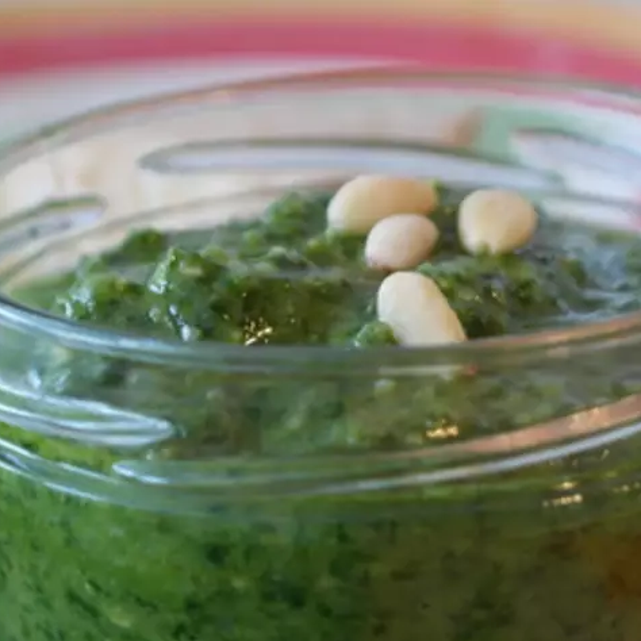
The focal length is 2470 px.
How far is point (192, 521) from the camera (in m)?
0.205
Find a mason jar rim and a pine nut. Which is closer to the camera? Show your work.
Mason jar rim: at (436, 354), depth ≈ 19.5 cm
Pine nut: at (377, 202), depth ≈ 23.6 cm
Depths: 19.5 < 23.6
Closer: mason jar rim
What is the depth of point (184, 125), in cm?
26.2
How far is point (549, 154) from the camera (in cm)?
26.0
